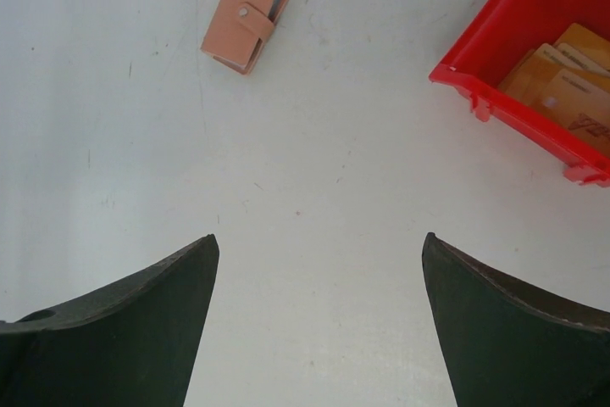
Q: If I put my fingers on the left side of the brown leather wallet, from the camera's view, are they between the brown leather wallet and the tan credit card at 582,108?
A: no
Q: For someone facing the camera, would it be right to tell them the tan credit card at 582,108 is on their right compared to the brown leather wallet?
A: no
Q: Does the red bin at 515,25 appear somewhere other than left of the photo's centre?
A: yes
